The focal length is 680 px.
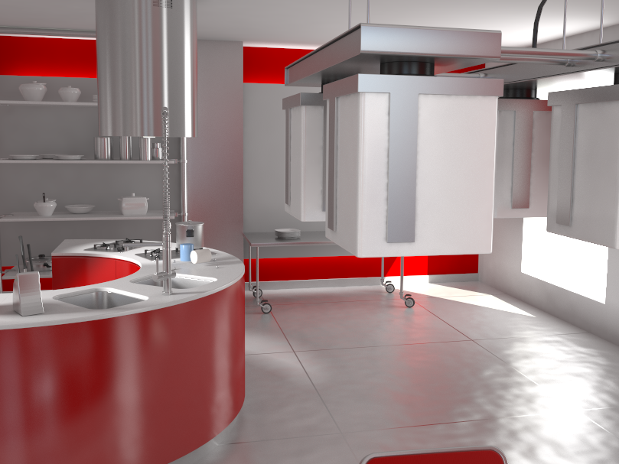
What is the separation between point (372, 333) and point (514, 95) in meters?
5.20

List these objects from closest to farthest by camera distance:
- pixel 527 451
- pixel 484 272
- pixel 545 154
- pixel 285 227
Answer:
pixel 545 154 → pixel 527 451 → pixel 285 227 → pixel 484 272

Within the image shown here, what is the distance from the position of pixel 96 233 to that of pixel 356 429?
3.85 m

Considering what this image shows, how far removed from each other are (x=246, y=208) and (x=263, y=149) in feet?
2.06

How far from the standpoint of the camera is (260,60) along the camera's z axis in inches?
280

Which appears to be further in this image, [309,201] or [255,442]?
[255,442]

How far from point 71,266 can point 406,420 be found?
2392 mm

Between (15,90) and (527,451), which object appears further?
(15,90)

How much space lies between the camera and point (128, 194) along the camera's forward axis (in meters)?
6.75

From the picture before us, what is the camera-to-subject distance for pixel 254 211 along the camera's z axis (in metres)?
7.03

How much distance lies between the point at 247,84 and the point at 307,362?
3092 mm

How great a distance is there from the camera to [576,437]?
149 inches

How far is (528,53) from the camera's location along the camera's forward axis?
49cm

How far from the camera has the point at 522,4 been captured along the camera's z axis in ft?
15.2

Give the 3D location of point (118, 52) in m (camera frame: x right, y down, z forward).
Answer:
(-1.18, -1.11, 4.22)

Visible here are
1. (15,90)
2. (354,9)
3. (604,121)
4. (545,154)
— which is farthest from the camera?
(15,90)

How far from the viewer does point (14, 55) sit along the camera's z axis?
21.8 feet

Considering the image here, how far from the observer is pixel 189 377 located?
11.1ft

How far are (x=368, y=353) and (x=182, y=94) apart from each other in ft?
7.88

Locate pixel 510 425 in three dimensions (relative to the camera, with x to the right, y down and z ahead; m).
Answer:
(1.18, 1.13, 3.95)

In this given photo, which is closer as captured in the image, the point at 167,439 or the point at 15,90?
the point at 167,439

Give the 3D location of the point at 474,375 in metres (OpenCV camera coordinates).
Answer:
(1.16, 1.01, 4.78)

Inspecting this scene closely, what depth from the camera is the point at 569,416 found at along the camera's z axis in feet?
13.3
